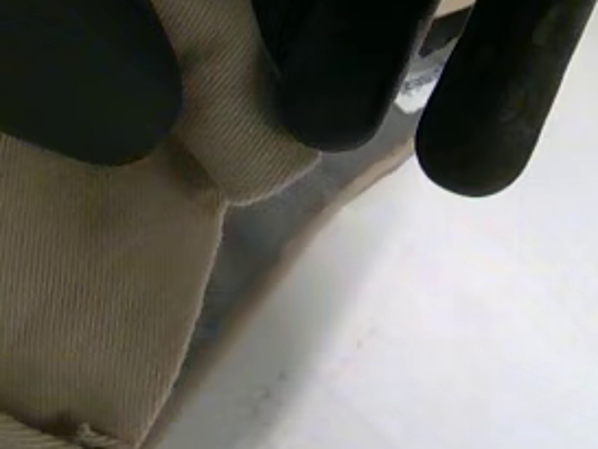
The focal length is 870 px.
<question>Which is farther out, the spot at pixel <539, 344> or the spot at pixel <585, 244>?</question>
<answer>The spot at pixel <585, 244></answer>
<question>Give the 3D distance separating the spot at pixel <542, 406> and the spot at pixel <539, 344>. [cm]</question>
<answer>About 2.2 centimeters</answer>
<question>Range to the spot at pixel <542, 406> in cm?</question>
<answer>About 22.6 centimeters</answer>
<question>is the spot at pixel <303, 399> closer than 10 centimeters to the camera
(Y/N)</question>
<answer>N</answer>
<question>the depth at the spot at pixel <369, 204> in cm?</question>
<answer>About 24.5 centimeters</answer>
<question>distance from camera to the spot at pixel <253, 226> in cm?</question>
<answer>About 21.2 centimeters</answer>
